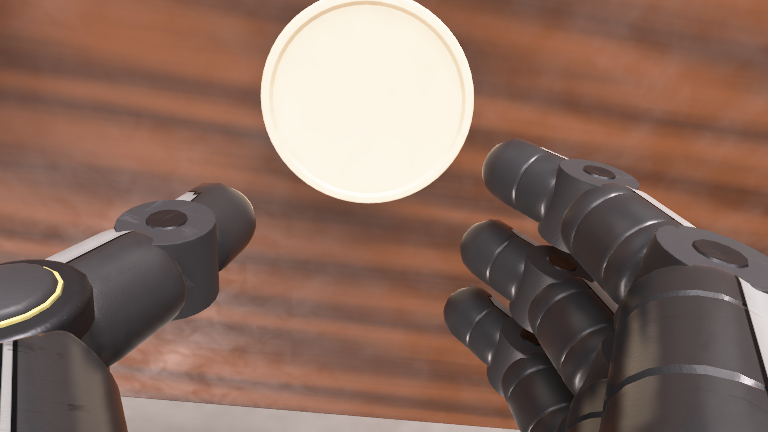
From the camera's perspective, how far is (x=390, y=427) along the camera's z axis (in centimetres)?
173.2

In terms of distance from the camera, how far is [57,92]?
32.4cm

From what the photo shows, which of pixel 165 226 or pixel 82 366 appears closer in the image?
pixel 82 366

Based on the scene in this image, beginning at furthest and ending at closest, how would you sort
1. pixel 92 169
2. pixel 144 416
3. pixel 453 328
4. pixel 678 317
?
pixel 144 416 > pixel 92 169 > pixel 453 328 > pixel 678 317

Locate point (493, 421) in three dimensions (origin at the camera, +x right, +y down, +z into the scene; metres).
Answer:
(0.123, 0.231, 0.501)

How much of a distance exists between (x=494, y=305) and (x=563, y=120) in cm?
22.2

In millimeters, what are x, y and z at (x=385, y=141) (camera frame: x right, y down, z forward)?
(1, -45, 272)

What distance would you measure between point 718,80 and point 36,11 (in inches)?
18.77

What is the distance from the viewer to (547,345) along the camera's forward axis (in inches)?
4.84

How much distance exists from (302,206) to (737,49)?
339 millimetres

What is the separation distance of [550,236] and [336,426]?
1808 millimetres

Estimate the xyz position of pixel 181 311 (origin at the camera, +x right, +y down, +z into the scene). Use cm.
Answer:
(-5.7, 2.7, 12.6)

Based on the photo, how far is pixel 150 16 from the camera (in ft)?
0.984

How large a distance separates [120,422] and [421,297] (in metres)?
0.349

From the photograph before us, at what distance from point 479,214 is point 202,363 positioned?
0.316 m

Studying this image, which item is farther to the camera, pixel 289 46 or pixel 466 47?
pixel 466 47

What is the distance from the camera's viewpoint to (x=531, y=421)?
130 mm

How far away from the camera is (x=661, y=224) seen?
0.318ft

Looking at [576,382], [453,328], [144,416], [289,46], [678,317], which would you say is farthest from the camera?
[144,416]

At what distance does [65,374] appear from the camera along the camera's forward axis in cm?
7.7

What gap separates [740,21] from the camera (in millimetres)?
304

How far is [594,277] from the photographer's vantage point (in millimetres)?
108
